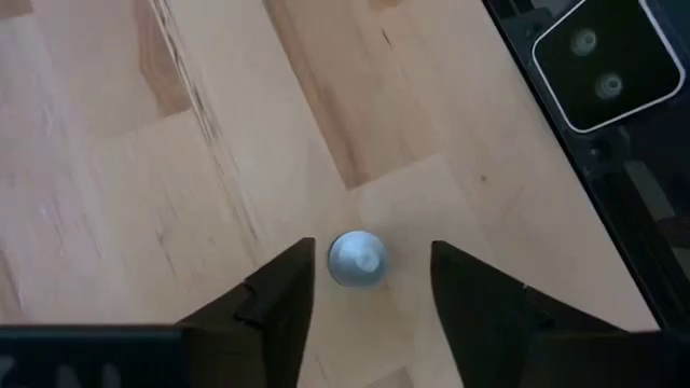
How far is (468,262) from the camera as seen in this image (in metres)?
0.09

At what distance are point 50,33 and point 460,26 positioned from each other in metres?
0.17

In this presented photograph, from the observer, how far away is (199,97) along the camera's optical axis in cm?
14.2

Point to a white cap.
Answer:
(356, 259)

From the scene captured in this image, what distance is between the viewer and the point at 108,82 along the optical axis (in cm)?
14.0

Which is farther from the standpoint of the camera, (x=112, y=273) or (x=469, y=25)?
(x=469, y=25)

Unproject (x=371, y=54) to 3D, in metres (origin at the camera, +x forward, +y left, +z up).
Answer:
(0.151, -0.010, 0.062)

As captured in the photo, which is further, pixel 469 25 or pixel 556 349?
pixel 469 25

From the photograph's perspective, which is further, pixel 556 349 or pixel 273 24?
pixel 273 24

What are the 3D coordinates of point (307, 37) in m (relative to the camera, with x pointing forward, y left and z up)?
(0.150, 0.017, 0.069)

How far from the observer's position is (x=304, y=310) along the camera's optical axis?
88 mm

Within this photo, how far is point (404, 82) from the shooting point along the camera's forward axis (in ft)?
0.49

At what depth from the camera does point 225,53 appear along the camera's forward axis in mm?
146

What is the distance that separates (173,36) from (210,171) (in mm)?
62

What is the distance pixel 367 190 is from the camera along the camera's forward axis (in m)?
0.14

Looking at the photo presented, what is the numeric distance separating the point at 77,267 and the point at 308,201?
3.51 inches

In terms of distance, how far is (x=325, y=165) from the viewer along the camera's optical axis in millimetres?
141

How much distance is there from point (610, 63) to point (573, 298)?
8.9 centimetres
